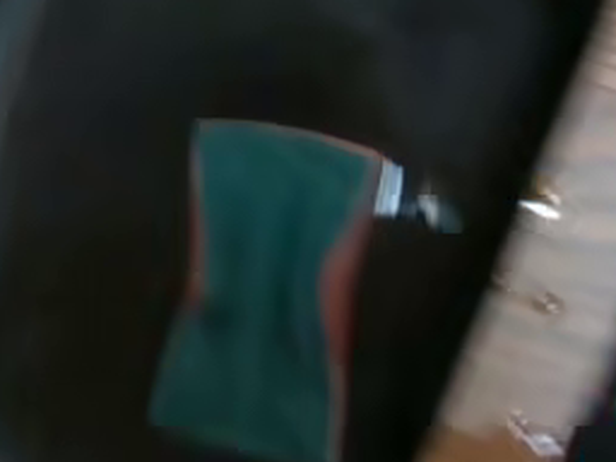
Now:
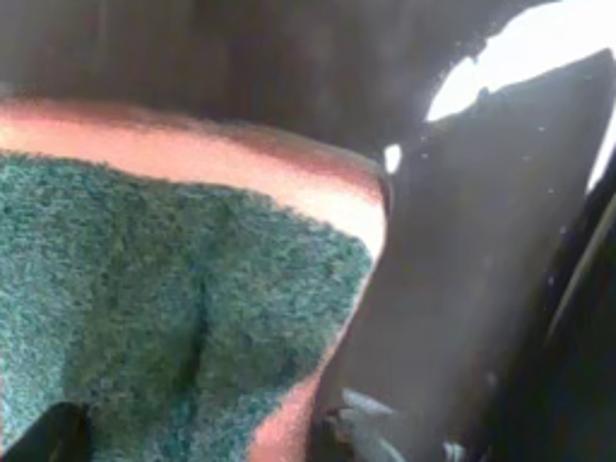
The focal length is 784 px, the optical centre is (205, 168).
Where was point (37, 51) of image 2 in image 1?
[230, 98]
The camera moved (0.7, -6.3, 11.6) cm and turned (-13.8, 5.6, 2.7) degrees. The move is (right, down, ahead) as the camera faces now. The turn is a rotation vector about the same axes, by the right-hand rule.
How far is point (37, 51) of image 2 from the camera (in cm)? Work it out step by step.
In image 1: (230, 98)
Lens distortion: small
Without the rotation = (230, 98) rotated by (13.8, -5.6, -2.7) degrees = (144, -100)
Shift in y = -100 − 51 = -151 px
Pixels from centre = -100 − 168 = -268 px
Depth = (focal length × move down − pixels from centre × move ahead) ÷ shift = (784 × (-6.3) − (-268) × 11.6) ÷ (-151) = (-4939.2 − (-3108.8)) ÷ (-151) = -1830.4 ÷ (-151) = 12.1 cm
